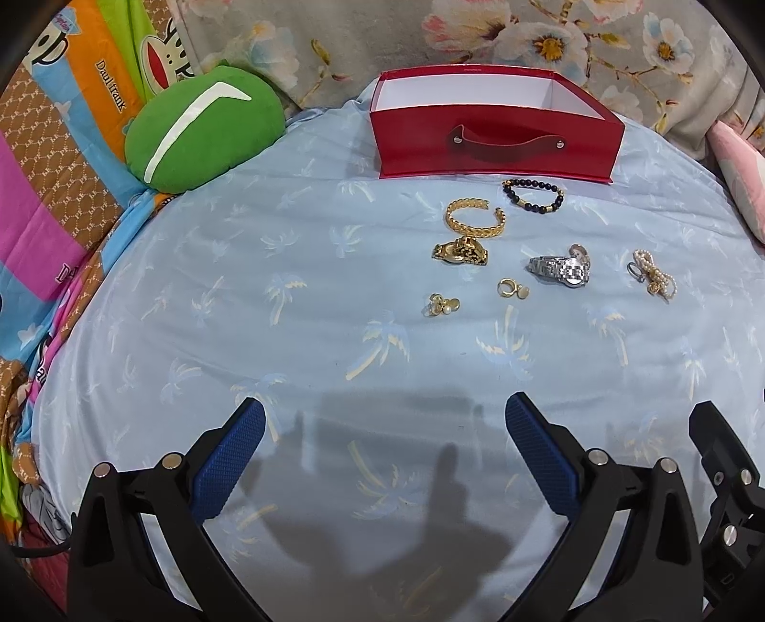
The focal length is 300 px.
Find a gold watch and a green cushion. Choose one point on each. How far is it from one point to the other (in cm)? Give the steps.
Gold watch: pixel (460, 251), depth: about 22.9 cm
Green cushion: pixel (201, 129), depth: about 41.1 cm
Difference across the image: about 51.2 cm
Depth difference = 41.1 - 22.9 = 18.2 cm
Straight-line distance = sqrt(difference across the image^2 + depth difference^2) = sqrt(51.2^2 + 18.2^2) = 54.3 cm
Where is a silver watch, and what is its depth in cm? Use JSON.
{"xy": [561, 269], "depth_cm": 20.2}
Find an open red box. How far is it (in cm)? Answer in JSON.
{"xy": [497, 149], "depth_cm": 25.9}
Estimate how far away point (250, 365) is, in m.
0.200
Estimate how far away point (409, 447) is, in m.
0.153
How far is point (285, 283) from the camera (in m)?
0.247
